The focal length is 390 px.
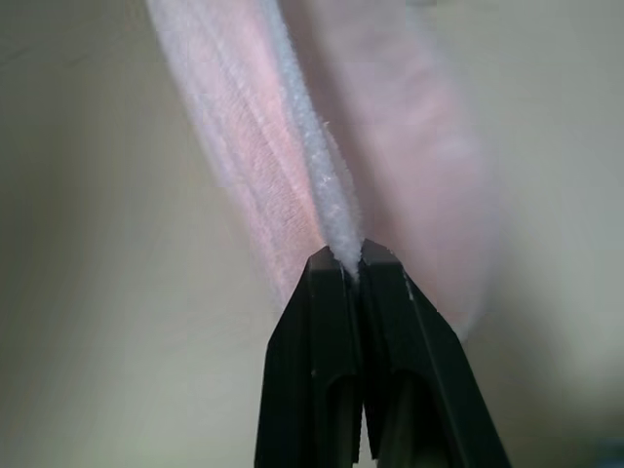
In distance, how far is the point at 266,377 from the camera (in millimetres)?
61

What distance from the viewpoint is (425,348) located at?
0.201 ft

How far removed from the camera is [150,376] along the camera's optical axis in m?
0.15

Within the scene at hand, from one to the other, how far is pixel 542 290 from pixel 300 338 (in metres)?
0.17

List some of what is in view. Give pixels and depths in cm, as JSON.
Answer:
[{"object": "fluffy pink hem", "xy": [328, 211], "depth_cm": 8.8}]

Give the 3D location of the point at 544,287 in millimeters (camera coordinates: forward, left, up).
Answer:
(193, -120, -27)

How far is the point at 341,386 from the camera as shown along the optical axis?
0.06 metres

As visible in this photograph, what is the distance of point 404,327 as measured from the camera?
0.06 meters

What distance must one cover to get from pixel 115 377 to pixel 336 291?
12.0cm

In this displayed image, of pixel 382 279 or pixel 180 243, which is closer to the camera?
pixel 382 279

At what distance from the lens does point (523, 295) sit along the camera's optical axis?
0.19 m

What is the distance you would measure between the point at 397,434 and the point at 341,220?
0.04 m

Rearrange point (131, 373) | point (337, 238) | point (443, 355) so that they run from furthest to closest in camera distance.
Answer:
point (131, 373)
point (337, 238)
point (443, 355)

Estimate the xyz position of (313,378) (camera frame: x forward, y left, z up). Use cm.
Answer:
(5.8, -0.1, -2.2)

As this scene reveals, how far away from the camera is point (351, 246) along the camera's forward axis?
0.08 metres

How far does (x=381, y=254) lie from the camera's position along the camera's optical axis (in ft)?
0.26

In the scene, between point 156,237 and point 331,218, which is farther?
point 156,237
